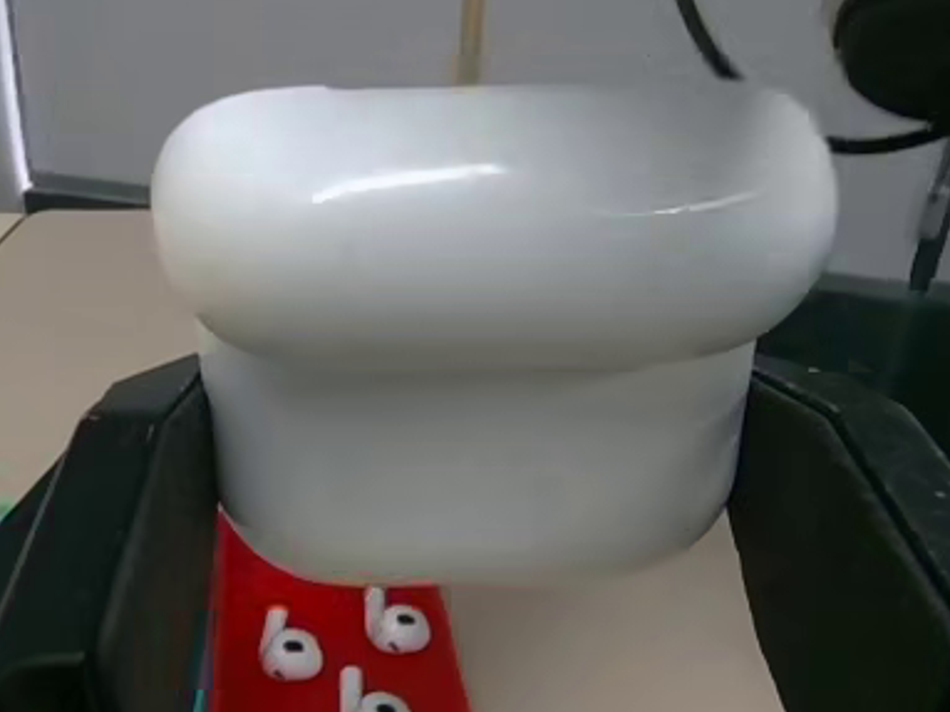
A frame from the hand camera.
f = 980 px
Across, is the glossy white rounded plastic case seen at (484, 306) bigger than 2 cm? Yep
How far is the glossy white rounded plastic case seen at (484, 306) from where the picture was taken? It's 0.072 m away.
